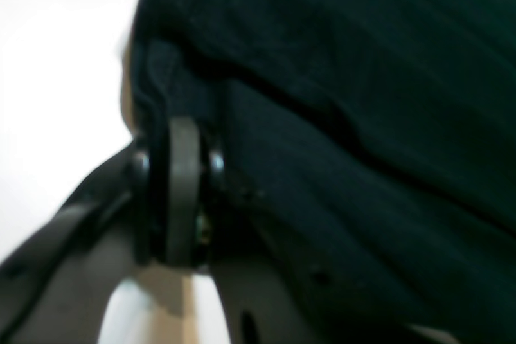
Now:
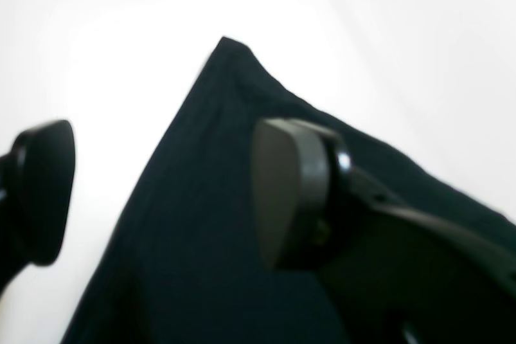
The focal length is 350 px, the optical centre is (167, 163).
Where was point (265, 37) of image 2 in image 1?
out of view
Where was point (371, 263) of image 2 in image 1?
on the gripper
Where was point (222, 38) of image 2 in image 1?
out of view
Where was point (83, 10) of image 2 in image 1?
out of view
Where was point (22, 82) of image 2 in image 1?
out of view
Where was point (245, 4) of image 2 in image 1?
out of view
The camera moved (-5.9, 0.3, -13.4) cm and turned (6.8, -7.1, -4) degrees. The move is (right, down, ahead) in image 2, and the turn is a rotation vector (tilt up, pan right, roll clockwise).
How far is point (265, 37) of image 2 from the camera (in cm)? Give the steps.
Match in image 1: out of view, so can't triangulate
Depth ≈ 31.0 cm
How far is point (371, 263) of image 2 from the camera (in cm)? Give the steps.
Match in image 1: it moves with the camera, so can't triangulate
Depth ≈ 6.9 cm
